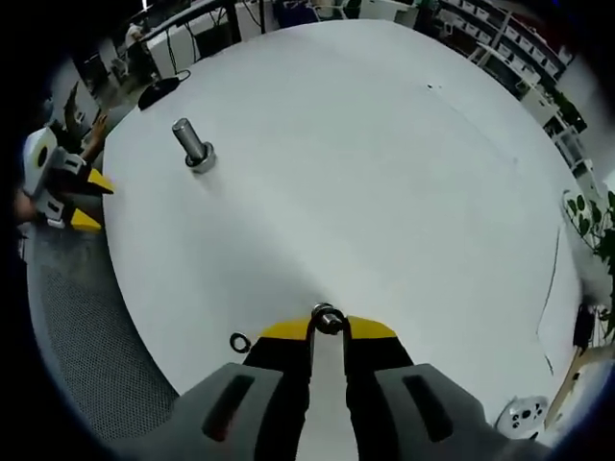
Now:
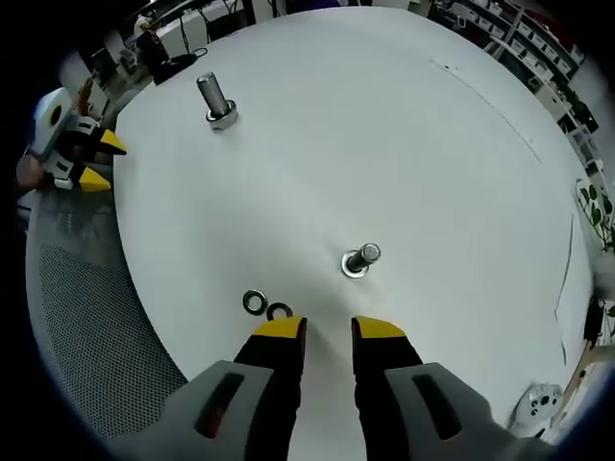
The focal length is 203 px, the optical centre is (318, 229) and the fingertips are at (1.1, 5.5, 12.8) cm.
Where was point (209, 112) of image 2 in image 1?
[188, 156]
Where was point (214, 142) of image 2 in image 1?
[195, 184]
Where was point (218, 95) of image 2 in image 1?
[194, 141]
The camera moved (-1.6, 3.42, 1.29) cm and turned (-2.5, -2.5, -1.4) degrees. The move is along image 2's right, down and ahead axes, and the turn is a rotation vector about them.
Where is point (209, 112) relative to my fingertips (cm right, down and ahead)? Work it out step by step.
Match in image 1: (188, 156)
Lens distortion: too large to triangulate
Depth ≈ 17.7 cm
Right of the camera ≈ -12.4 cm
Down from the camera ≈ -13.2 cm
From the fingertips = (right, down, depth) − fingertips = (-12.4, -13.2, 17.7) − (1.1, 5.5, 12.8) = (-13.5, -18.7, 4.9) cm
Would the fingertips close on that exact spot? no
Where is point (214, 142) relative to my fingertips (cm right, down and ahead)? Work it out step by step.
Match in image 1: (195, 184)
Lens distortion: too large to triangulate
Depth ≈ 18.4 cm
Right of the camera ≈ -11.3 cm
Down from the camera ≈ -9.4 cm
From the fingertips = (right, down, depth) − fingertips = (-11.3, -9.4, 18.4) − (1.1, 5.5, 12.8) = (-12.4, -14.9, 5.6) cm
Would the fingertips close on that exact spot? no
